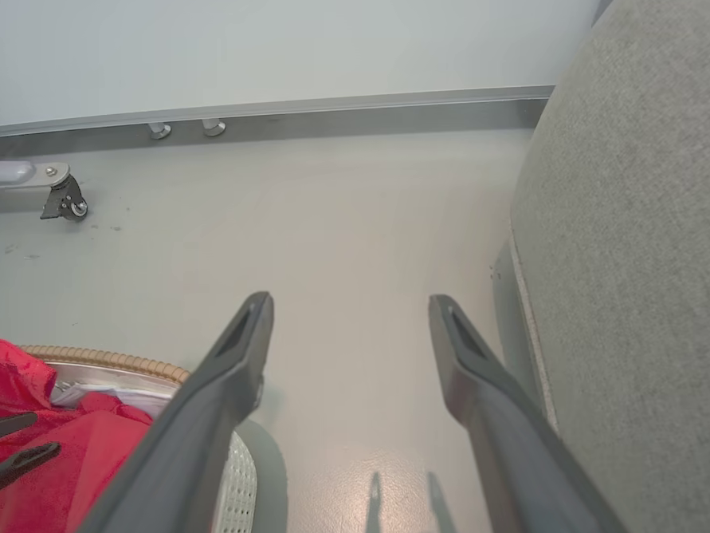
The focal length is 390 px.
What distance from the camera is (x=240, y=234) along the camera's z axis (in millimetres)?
540

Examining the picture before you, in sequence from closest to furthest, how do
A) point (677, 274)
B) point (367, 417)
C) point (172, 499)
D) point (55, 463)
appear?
point (172, 499), point (677, 274), point (55, 463), point (367, 417)

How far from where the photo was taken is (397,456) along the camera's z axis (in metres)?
0.367

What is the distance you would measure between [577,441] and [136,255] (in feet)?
1.791

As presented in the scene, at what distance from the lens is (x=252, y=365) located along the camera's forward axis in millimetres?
85

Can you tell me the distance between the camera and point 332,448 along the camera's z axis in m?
0.375

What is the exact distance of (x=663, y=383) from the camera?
0.519 feet

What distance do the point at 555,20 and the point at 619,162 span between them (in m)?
0.381

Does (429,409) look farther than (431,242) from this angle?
No

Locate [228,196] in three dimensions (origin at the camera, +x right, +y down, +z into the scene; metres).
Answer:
(-0.192, -0.106, 0.586)

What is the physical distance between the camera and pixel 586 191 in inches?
8.67

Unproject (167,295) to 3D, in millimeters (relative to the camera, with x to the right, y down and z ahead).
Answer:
(-242, 38, 493)

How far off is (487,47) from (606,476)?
19.23 inches

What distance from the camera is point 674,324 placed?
15.5 centimetres

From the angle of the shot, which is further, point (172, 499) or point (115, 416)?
point (115, 416)

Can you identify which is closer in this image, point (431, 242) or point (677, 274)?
point (677, 274)

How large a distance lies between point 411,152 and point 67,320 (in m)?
0.533

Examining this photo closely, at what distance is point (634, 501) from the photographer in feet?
0.570

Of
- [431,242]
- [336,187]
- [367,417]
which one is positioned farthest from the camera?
[336,187]

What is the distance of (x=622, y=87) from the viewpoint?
0.201m

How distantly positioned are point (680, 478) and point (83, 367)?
0.364m

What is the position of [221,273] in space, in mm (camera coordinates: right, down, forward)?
(-174, 9, 506)

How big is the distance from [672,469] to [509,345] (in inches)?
10.60
